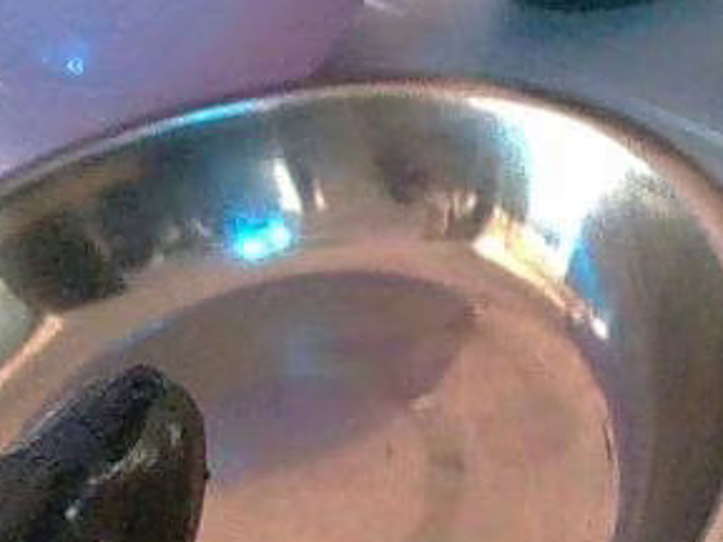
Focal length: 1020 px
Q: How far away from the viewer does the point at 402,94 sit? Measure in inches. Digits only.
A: 7.1
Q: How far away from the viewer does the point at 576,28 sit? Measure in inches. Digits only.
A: 9.9
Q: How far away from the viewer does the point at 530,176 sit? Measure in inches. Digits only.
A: 6.6
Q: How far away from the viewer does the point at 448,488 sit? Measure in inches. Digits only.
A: 5.9
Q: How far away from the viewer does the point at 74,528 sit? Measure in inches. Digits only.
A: 2.8
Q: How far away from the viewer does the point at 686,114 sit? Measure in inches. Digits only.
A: 8.1
